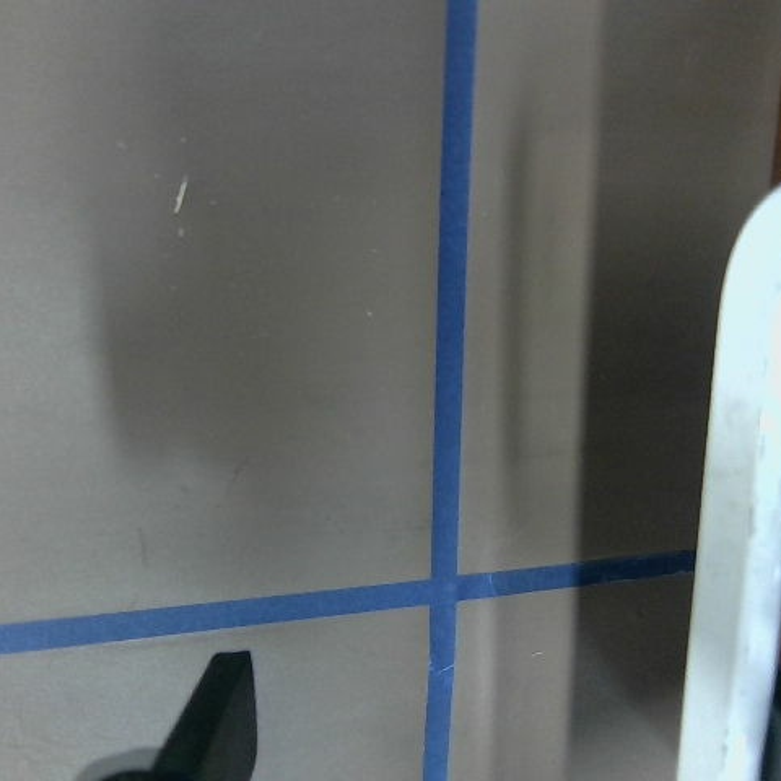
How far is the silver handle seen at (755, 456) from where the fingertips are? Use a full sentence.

The distance separating the silver handle seen at (755, 456) from the fingertips is 7.1 cm.

